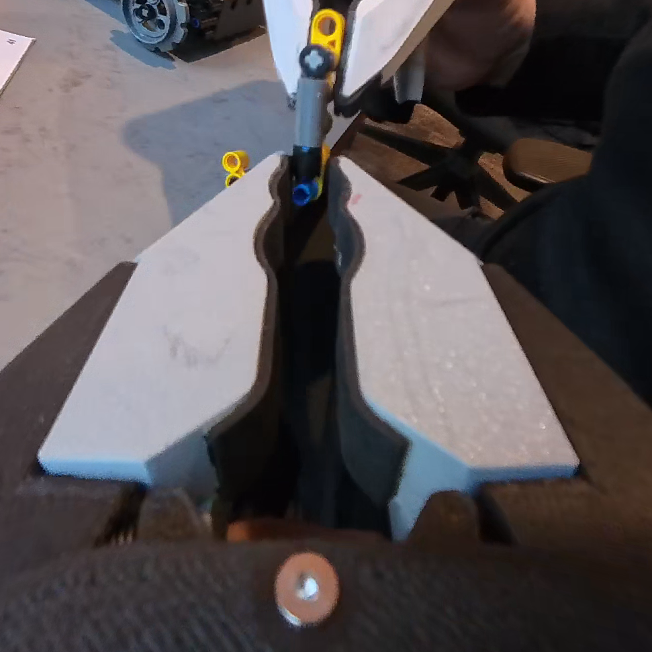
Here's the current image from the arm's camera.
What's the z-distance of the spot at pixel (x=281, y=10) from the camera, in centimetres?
I'd say 13.8 cm.
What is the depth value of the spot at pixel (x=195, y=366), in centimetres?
7.8 cm from the camera.
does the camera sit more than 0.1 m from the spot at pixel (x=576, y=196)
Yes
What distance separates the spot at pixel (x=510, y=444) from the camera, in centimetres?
I'd say 7.1 cm.
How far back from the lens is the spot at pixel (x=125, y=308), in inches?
Roughly 3.4 in from the viewpoint.
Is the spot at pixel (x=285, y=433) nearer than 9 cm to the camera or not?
No
